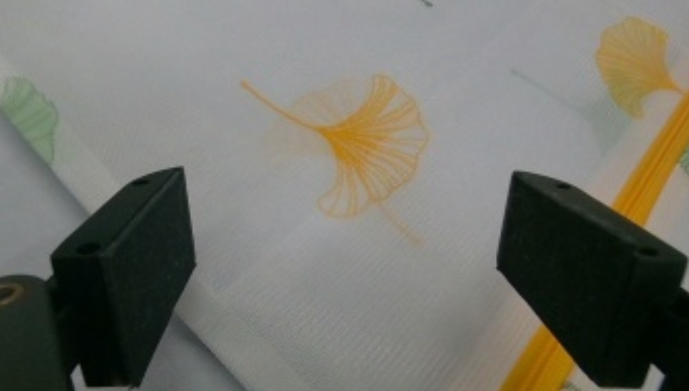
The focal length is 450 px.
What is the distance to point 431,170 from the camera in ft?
0.455

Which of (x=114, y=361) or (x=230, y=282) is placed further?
(x=230, y=282)

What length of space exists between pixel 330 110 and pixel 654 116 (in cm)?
12.2

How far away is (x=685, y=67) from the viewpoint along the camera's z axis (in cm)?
18.9

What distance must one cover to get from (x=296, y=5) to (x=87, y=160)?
0.090 metres

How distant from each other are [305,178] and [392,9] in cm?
8.3

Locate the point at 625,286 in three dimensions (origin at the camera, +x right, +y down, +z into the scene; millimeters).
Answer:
(45, 15, 74)

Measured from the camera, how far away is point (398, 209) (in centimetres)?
12.9

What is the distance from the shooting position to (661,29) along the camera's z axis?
0.651 ft

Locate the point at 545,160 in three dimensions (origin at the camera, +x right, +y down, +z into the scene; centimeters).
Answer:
(6.5, -1.1, 15.1)

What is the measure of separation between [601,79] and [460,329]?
119 mm

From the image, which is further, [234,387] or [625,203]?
[625,203]

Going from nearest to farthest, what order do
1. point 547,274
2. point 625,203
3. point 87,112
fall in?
point 547,274 → point 87,112 → point 625,203

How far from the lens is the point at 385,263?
0.120 metres

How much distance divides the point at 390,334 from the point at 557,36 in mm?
140

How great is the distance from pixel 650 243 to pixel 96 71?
5.64 inches

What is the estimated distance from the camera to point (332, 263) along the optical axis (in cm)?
11.7

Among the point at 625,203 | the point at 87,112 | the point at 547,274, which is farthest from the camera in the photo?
the point at 625,203

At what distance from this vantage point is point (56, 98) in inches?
4.83

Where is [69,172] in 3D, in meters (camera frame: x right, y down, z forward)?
(-0.073, -0.006, 0.113)

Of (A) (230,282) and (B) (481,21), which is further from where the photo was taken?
(B) (481,21)

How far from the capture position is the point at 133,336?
65 mm

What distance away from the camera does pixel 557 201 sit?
0.087 meters
